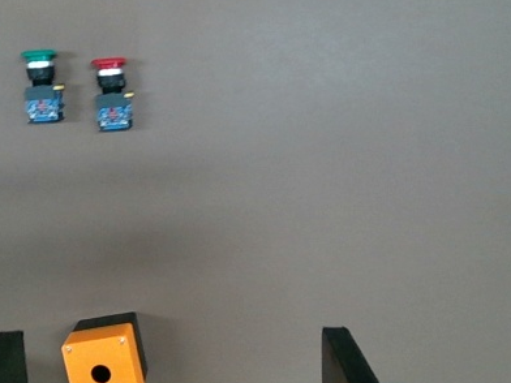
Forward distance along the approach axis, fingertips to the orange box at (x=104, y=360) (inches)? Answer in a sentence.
The approach depth from the fingertips to the orange box at (x=104, y=360) is about 14.1 inches.

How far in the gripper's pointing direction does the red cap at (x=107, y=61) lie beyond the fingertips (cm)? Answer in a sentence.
The forward offset of the red cap at (x=107, y=61) from the gripper's fingertips along the gripper's pointing direction is 38.7 centimeters.

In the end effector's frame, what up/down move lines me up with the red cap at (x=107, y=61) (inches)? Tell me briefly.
It's 4.5 inches up.

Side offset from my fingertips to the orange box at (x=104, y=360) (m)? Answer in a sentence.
Centering the tool tip on the orange box at (x=104, y=360) calls for a sideways translation of 0.096 meters to the left.

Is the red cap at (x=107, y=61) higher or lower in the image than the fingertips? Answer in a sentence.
The red cap at (x=107, y=61) is higher in the image.

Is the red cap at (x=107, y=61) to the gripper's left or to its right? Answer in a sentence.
Measured against the claw, the red cap at (x=107, y=61) lies left.

